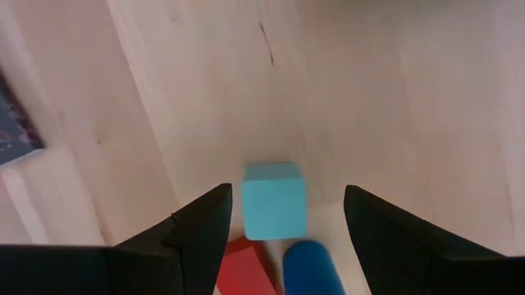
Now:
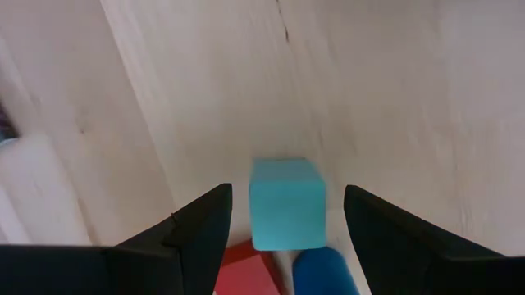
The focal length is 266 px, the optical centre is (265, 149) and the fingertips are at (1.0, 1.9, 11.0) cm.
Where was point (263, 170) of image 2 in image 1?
[254, 172]
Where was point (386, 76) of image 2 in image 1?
[356, 91]
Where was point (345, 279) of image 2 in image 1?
[330, 271]
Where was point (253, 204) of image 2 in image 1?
[245, 201]
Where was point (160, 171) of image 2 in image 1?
[165, 174]
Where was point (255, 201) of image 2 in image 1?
[247, 198]
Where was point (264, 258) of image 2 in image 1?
[256, 249]
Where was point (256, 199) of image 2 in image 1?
[247, 196]
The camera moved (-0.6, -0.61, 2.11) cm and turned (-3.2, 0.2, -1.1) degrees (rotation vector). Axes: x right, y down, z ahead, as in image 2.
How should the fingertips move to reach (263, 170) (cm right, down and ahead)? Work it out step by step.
Match in image 1: (254, 172)
Lens distortion: small, but the point shifts too little to triangulate reliably
Depth by eye ≈ 11.6 cm
Right of the camera = (x - centre x) × depth / focal length = (263 - 265) × 11.6 / 266 = -0.1 cm
Down from the camera = (y - centre y) × depth / focal length = (170 - 149) × 11.6 / 266 = 0.9 cm
From the fingertips = (right, down, depth) - fingertips = (-0.1, 0.9, 11.6) - (1.0, 1.9, 11.0) = (-1.1, -1.0, 0.6) cm
Is that point where the fingertips would close? maybe
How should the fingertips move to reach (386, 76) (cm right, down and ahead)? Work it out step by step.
Match in image 1: (356, 91)
Lens distortion: small
With the camera's turn undone = (356, 91) rotated by (3.2, -0.2, 1.1) degrees = (357, 77)
Parallax in x = 357 - 386 = -29 px
Pixels from centre = 357 - 265 = 92 px
Depth = (focal length × move right - pixels from centre × move ahead) / parallax = (266 × (-0.6) - 92 × 2.11) / (-29) = (-159.6 - 194.12) / (-29) = -353.72 / (-29) = 12.2 cm
Right of the camera = (x - centre x) × depth / focal length = (386 - 265) × 12.2 / 266 = 5.5 cm
Down from the camera = (y - centre y) × depth / focal length = (76 - 149) × 12.2 / 266 = -3.3 cm
From the fingertips = (right, down, depth) - fingertips = (5.5, -3.3, 12.2) - (1.0, 1.9, 11.0) = (4.5, -5.2, 1.2) cm
Is that point where the fingertips would close? no
